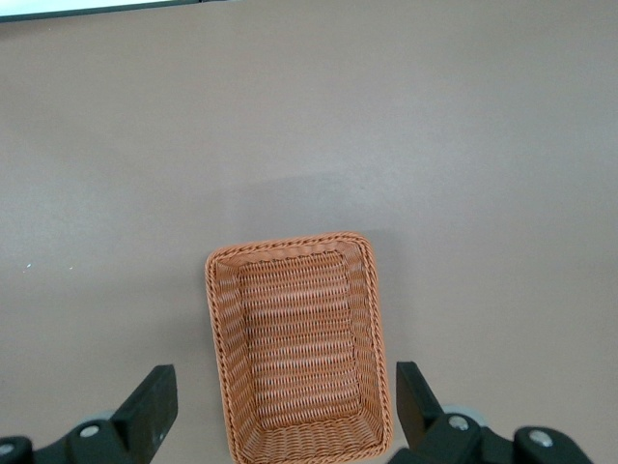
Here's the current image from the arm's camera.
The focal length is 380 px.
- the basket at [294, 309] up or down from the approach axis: down
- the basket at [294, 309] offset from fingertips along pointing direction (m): 0.42
